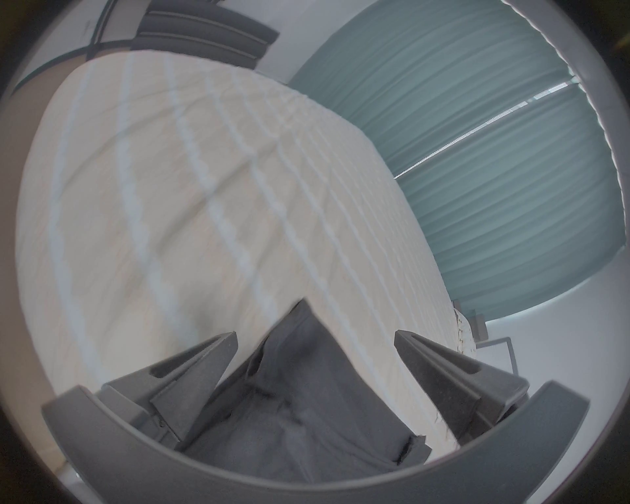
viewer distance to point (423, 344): 6.9 cm
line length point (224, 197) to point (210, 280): 9.0 cm
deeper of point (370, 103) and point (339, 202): Point (370, 103)
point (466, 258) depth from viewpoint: 121.2 cm
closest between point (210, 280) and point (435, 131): Point (210, 280)
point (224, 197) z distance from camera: 16.6 cm
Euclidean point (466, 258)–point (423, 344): 174.0 cm
